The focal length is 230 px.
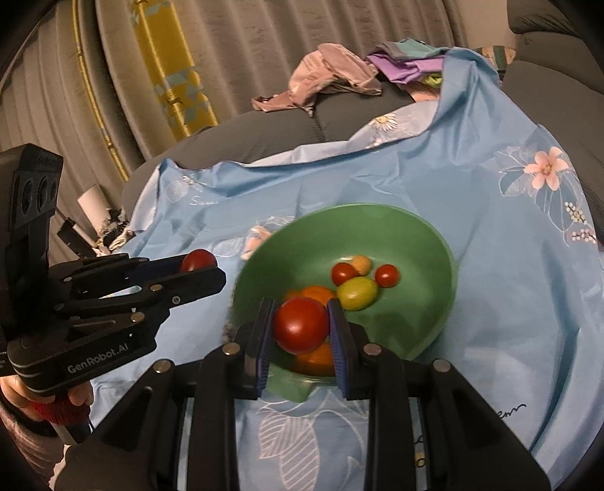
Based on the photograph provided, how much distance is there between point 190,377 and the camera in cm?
6.4

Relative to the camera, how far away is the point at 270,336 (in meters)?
0.098

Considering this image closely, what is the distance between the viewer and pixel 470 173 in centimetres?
38.1

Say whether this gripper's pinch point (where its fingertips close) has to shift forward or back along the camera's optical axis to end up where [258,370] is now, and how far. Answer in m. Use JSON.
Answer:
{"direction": "back", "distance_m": 0.059}

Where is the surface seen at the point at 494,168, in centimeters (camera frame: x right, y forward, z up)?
(40.1, 34.0, 16.4)

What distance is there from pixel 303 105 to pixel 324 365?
1.980 feet

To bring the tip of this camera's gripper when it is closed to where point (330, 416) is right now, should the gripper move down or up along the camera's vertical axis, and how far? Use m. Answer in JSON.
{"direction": "down", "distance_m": 0.111}

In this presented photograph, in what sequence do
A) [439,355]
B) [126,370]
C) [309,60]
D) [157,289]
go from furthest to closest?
[309,60] > [126,370] > [439,355] > [157,289]

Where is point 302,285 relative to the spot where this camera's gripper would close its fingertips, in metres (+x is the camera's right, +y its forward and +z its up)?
(-0.002, 0.153, -0.011)

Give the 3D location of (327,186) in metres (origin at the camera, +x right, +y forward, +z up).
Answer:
(0.051, 0.472, 0.127)

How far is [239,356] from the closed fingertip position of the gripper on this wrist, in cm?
6.0

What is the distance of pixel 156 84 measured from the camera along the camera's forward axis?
74.0cm

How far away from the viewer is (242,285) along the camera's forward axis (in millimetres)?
224

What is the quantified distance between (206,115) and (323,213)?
0.991 meters

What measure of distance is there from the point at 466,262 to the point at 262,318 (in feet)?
0.874

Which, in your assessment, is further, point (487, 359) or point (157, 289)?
point (487, 359)

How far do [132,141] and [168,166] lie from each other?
65.1 centimetres

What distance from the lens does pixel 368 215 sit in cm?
26.2

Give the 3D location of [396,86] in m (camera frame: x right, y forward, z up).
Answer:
(0.254, 0.480, 0.436)

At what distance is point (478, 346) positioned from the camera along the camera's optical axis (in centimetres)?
16.0

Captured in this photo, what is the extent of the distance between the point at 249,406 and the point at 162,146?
3.926 feet

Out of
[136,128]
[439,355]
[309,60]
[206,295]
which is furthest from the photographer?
[136,128]

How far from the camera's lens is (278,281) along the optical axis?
0.890 ft

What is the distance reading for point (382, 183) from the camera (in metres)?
0.414

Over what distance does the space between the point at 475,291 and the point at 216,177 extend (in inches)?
24.15

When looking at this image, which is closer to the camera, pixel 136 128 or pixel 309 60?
pixel 309 60

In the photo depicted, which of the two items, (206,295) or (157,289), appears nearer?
(157,289)
